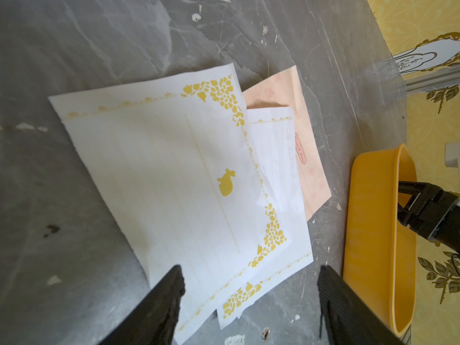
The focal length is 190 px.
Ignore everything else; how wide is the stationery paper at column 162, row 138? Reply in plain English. The span of the stationery paper at column 162, row 138 from edge to edge is 9.6 cm.
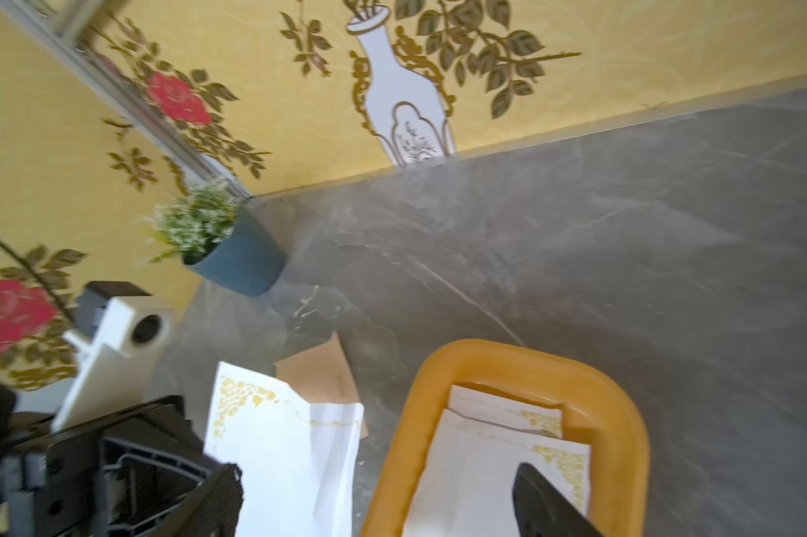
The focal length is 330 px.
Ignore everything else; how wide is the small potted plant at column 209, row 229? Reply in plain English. The span of the small potted plant at column 209, row 229 from edge to edge is 12.7 cm.
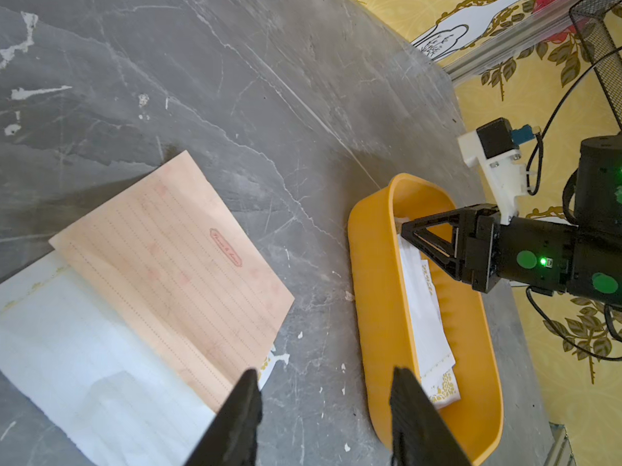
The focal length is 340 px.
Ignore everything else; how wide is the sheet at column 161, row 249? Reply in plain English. The span of the sheet at column 161, row 249 from edge to edge is 9.6 cm.
